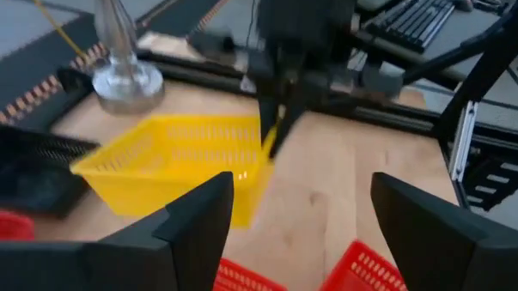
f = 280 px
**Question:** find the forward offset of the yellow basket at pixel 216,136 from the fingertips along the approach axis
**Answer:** About 18.0 centimetres.

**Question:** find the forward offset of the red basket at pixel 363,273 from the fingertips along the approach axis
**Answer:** About 18.3 centimetres.

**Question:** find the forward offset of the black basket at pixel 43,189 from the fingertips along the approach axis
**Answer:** About 24.7 centimetres.

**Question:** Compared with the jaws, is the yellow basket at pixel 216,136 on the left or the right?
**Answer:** Pretty sure it's left.

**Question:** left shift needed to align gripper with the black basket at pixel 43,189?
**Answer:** yes

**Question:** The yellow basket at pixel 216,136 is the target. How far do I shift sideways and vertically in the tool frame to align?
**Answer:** Go 7.4 centimetres to the left and 4.2 centimetres down.

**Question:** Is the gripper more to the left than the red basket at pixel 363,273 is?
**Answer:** yes

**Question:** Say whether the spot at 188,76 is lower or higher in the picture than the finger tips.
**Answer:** In the picture, the spot at 188,76 appears higher than the finger tips.

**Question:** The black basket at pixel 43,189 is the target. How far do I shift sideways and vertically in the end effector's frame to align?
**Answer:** To line the gripper up with the black basket at pixel 43,189 in its own frame, it should move 34.5 centimetres to the left and 14.6 centimetres down.

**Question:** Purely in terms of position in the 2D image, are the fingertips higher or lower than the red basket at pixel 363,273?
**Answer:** The fingertips are higher in the 2D image.

